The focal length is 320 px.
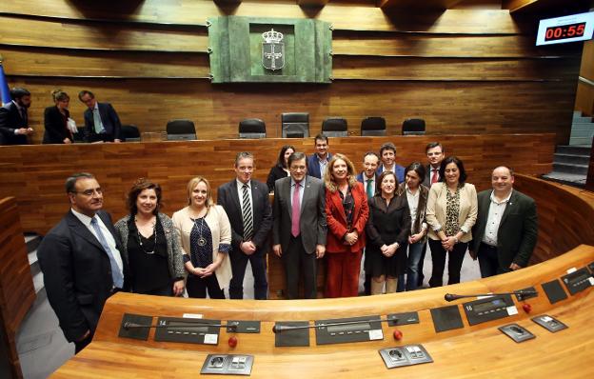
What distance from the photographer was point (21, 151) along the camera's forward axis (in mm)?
3430

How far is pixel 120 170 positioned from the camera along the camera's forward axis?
12.3 ft

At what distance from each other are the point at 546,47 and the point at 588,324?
7.31 meters

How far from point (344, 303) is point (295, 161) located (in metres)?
1.19

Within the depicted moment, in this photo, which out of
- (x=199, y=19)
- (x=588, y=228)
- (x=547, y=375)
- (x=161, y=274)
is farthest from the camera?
(x=199, y=19)

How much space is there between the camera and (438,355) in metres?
1.20

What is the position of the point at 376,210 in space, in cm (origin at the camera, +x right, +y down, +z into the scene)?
(60, 16, 244)

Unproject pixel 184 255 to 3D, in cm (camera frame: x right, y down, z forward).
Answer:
(-73, 43, 210)

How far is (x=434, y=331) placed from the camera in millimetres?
1299

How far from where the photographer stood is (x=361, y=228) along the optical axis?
7.67 ft

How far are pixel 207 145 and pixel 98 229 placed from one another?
2.35 metres

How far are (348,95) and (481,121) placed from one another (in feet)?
9.43

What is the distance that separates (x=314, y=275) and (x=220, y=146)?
7.30ft

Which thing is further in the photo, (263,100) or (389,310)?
(263,100)

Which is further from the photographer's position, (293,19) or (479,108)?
(479,108)

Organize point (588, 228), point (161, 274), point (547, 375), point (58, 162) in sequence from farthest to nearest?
point (58, 162), point (588, 228), point (161, 274), point (547, 375)

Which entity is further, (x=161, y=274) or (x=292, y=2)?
(x=292, y=2)

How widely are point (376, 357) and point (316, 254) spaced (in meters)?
1.23

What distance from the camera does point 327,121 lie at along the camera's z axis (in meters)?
4.93

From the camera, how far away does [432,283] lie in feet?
8.76

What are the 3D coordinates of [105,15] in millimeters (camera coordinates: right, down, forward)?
(-3053, -2765, 5160)

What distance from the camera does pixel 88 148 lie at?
3.63m

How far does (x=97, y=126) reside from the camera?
14.3 feet
